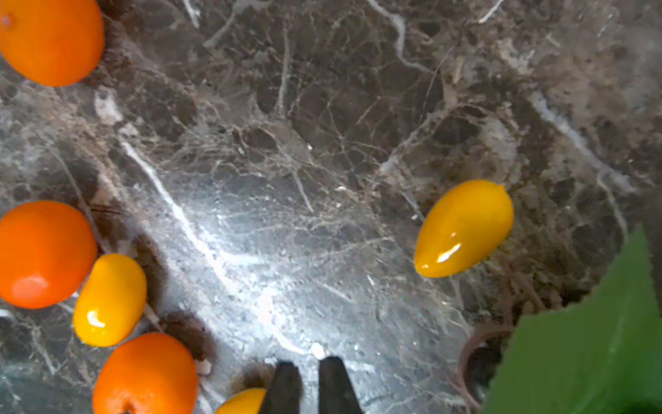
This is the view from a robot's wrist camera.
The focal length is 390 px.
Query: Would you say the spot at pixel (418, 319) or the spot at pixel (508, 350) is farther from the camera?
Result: In this photo, of the spot at pixel (418, 319) and the spot at pixel (508, 350), the more distant one is the spot at pixel (418, 319).
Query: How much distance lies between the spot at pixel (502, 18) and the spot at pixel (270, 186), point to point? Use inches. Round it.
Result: The distance of the spot at pixel (502, 18) from the spot at pixel (270, 186) is about 4 inches.
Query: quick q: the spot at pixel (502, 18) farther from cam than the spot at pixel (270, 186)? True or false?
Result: False
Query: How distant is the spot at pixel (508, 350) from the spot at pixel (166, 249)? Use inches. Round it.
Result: Going straight from the spot at pixel (166, 249) to the spot at pixel (508, 350) covers 6 inches.
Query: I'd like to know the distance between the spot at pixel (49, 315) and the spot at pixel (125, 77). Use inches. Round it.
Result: The spot at pixel (49, 315) and the spot at pixel (125, 77) are 5 inches apart.
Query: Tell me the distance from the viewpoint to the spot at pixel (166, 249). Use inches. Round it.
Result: Relative to the camera, the spot at pixel (166, 249) sits at a depth of 7 inches.
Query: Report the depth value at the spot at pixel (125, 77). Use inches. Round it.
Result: From the lens, the spot at pixel (125, 77) is about 6 inches away.
